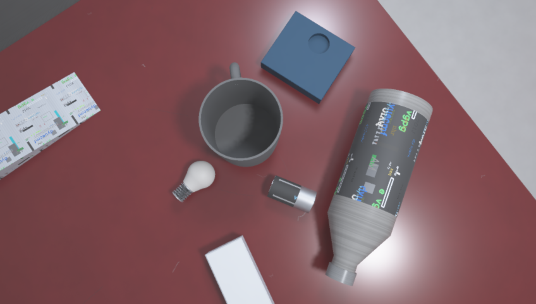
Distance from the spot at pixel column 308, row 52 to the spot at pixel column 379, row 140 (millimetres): 137
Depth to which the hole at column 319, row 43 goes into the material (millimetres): 6
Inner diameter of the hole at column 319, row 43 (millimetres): 25
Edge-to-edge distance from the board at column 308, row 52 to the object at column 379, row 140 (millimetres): 43
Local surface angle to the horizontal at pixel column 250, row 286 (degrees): 0
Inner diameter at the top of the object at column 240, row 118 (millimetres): 76
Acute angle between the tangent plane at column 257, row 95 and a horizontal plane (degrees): 89
